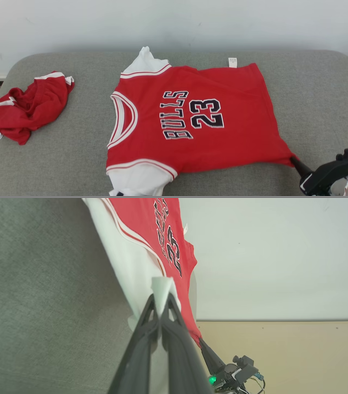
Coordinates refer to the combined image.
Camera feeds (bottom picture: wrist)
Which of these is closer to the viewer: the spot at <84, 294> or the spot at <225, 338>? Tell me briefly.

The spot at <84, 294> is closer.

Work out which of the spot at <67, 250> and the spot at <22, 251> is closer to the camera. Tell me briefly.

The closer one is the spot at <22, 251>.

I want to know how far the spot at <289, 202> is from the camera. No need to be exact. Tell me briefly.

About 25in from the camera.

